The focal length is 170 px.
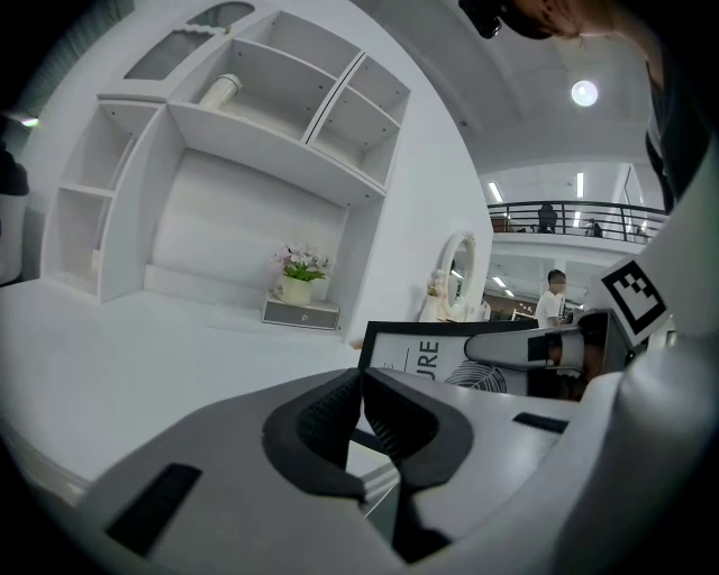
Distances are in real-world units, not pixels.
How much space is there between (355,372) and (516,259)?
15.642 ft

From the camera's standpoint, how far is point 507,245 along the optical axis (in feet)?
9.284

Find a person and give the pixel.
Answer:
[551,302]

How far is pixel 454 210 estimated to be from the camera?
1152 millimetres

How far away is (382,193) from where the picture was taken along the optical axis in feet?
1.642

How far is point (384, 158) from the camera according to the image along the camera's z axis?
53.1 centimetres

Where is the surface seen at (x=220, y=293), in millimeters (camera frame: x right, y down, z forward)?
(-465, 22, 481)

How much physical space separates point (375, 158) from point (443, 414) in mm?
777

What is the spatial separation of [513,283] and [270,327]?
6.186 m

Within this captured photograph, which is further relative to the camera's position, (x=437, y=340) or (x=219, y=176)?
(x=219, y=176)

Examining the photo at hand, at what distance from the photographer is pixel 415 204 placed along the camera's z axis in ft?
2.975

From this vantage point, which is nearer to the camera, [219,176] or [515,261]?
[219,176]

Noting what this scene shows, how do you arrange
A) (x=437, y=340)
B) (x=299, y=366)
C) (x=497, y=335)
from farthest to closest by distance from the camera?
(x=299, y=366) > (x=437, y=340) > (x=497, y=335)

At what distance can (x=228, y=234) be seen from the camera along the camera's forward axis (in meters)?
0.486

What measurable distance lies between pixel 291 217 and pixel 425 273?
84.6cm

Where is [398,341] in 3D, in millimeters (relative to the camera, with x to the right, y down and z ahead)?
(49, 67, 200)

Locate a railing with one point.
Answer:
(584, 215)

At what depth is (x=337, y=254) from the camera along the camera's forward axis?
70.2cm

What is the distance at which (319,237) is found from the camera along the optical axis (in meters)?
0.664
